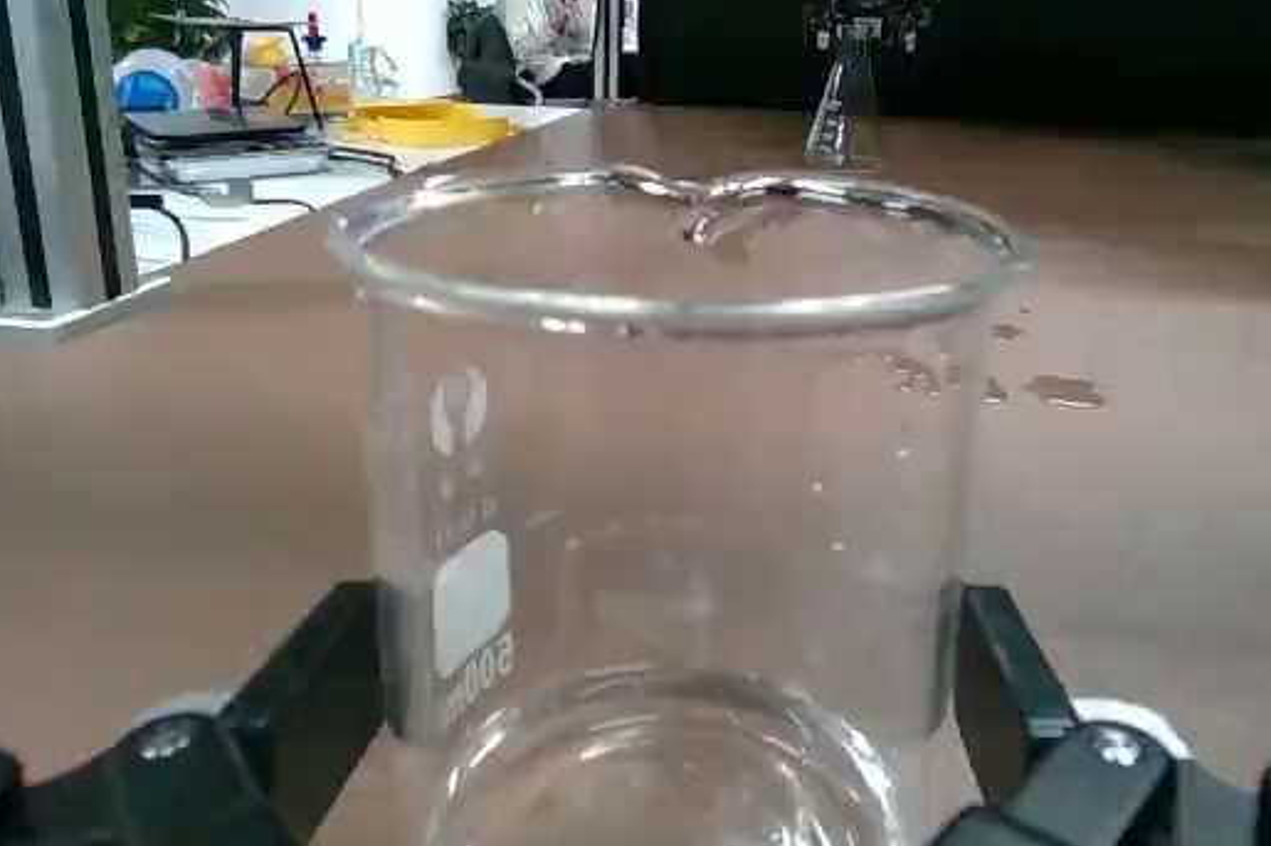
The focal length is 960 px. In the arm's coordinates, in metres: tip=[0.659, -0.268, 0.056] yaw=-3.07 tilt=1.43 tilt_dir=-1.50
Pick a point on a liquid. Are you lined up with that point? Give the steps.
Liquid: at (642, 765)
Spot straight below the gripper: (676, 638)
Offset right in the image ~ -0.005 m
Offset up in the image ~ -0.005 m
Image right, in the arm's axes = (cos(yaw), sin(yaw)) = (cos(-3.07), sin(-3.07)) = (-0.997, -0.072)
Image up, in the arm's axes = (-sin(yaw), cos(yaw)) = (0.072, -0.997)
Move = offset right * image right + offset up * image up = -0.005 * (-0.997, -0.072) + (-0.005) * (0.072, -0.997) = (0.005, 0.005) m
New position = tip + move = (0.659, -0.268) + (0.005, 0.005) = (0.664, -0.263) m
Length of the move = sqrt(0.005**2 + 0.005**2) = 0.007 m
Lined up (within 0.02 m)? 0.007 < 0.02, so yes
